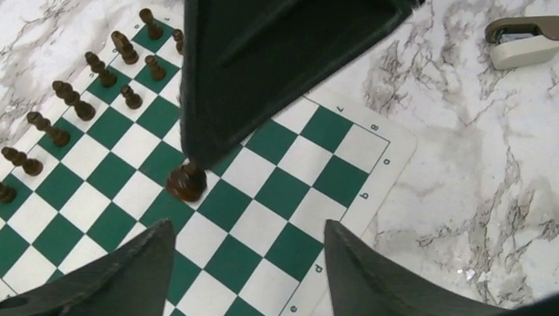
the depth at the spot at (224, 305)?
around 31.2 cm
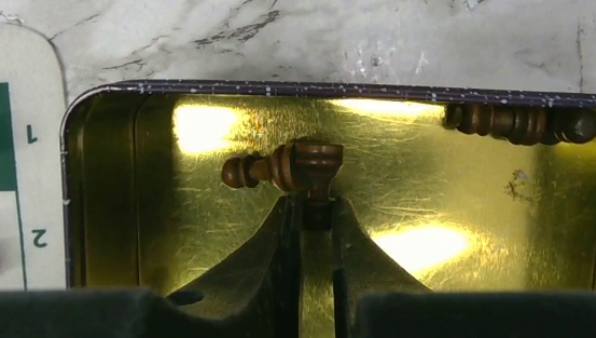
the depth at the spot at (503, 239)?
around 17.1 cm
